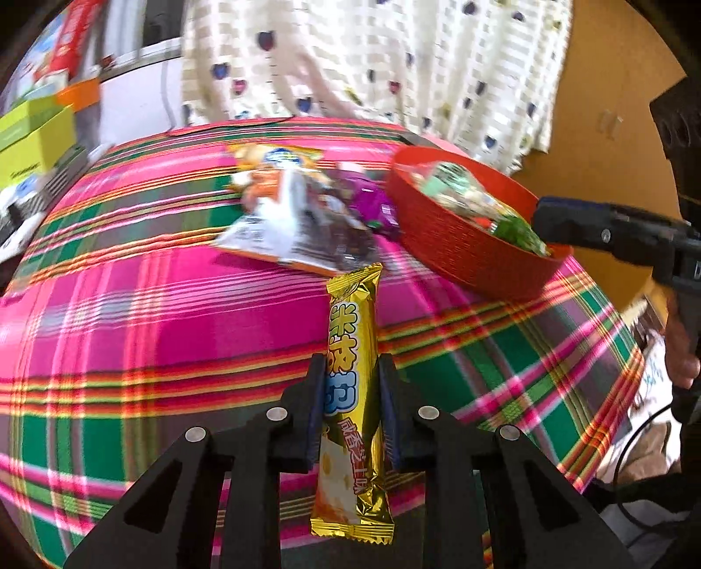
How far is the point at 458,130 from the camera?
77.4cm

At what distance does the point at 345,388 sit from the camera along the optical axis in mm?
102

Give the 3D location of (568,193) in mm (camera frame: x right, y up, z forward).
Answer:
(826, 376, 705)

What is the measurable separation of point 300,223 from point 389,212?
0.086m

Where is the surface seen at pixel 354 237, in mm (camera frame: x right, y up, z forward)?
(4, 37, 173)

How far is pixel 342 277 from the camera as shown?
0.142 metres

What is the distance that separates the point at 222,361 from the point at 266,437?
0.273ft

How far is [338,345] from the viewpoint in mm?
115

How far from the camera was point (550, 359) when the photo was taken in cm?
17.0

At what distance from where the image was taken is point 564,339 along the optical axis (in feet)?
0.614

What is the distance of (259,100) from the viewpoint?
554 mm

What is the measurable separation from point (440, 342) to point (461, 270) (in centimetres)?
6.5

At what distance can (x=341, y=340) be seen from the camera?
11.7 centimetres

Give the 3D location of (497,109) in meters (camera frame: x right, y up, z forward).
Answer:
(0.528, 0.656, 0.677)

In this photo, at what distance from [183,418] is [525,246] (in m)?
0.281

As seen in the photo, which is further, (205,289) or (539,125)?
(539,125)

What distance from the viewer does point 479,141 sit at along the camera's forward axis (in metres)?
0.777

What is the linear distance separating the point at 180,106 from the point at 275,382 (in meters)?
0.751

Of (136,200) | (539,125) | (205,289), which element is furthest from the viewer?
(539,125)

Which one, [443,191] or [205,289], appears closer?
[205,289]

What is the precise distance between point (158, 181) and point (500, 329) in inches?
16.05

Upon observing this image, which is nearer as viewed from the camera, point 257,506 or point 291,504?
point 257,506

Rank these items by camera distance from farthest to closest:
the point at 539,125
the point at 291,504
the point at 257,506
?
the point at 539,125 → the point at 291,504 → the point at 257,506
